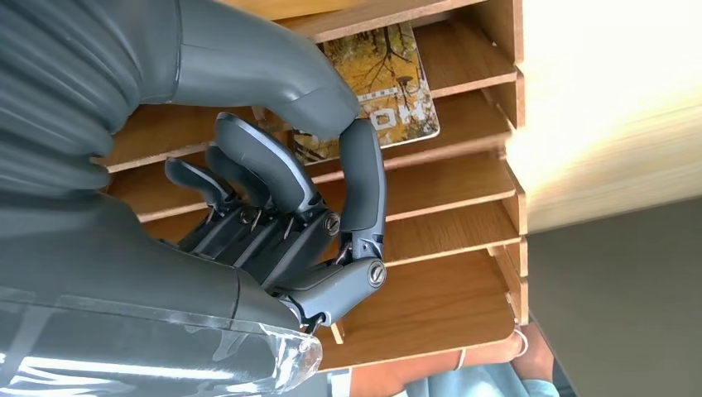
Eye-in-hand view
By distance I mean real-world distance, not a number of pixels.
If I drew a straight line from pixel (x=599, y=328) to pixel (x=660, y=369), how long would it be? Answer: Around 3.5 cm
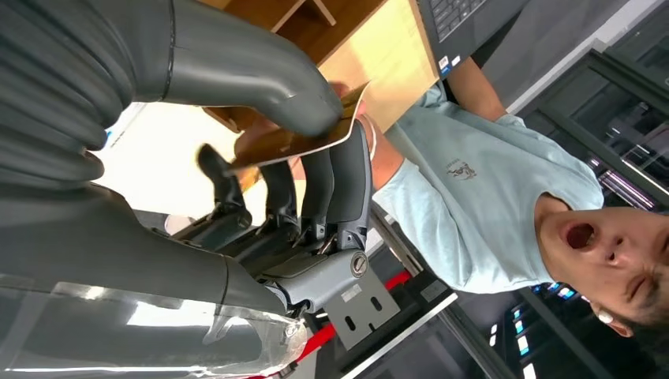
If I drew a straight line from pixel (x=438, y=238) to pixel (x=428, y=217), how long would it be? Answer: Around 3.3 cm
